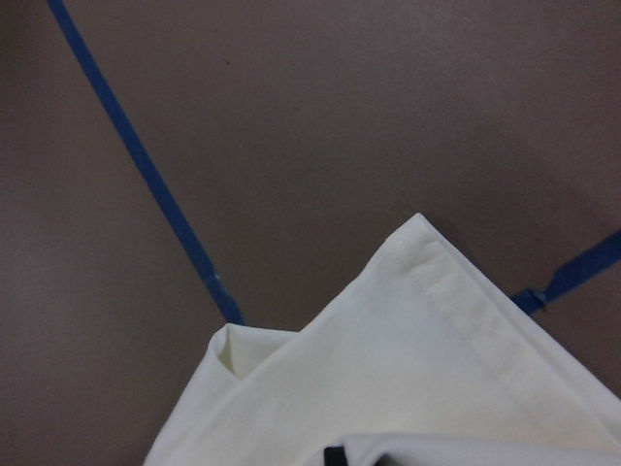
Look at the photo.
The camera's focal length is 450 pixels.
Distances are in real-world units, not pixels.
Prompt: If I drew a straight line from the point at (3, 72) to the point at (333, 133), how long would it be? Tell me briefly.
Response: Around 24.8 cm.

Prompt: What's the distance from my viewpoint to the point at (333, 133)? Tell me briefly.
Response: Looks like 22.9 cm.

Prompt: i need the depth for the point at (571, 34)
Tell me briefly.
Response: Roughly 19.6 cm.

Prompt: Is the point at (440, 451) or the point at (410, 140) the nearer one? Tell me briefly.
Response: The point at (440, 451), it seems.

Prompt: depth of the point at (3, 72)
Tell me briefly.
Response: Around 31.1 cm.

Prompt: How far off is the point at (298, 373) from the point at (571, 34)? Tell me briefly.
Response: Looks like 19.8 cm.

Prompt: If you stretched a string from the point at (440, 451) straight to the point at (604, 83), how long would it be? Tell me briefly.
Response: Best guess: 16.5 cm.

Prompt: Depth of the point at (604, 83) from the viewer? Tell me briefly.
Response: It's about 19.1 cm away.

